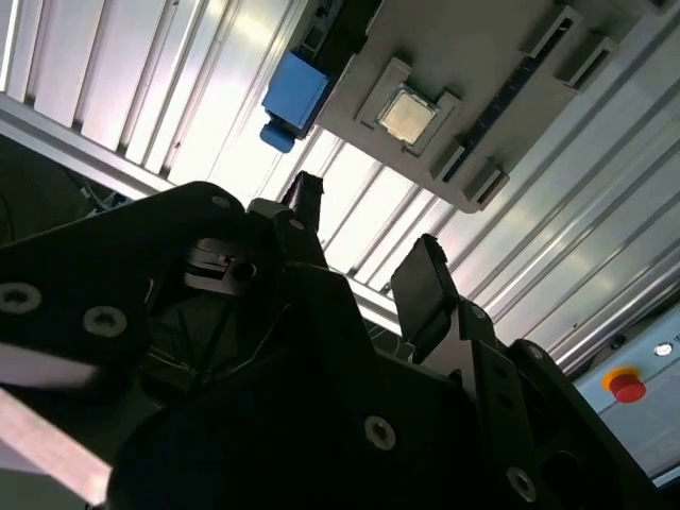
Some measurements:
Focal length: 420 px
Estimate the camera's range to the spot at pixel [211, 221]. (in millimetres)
100 millimetres or so.
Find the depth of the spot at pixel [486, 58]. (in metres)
0.310 metres or so.
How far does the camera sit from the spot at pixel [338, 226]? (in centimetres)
The spot at pixel [338, 226] sits about 39.9 centimetres away.
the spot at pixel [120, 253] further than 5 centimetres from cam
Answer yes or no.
yes
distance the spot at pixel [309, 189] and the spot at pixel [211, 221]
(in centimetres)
I get 4.9 centimetres.
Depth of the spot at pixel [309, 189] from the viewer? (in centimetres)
Maybe 14.2 centimetres.
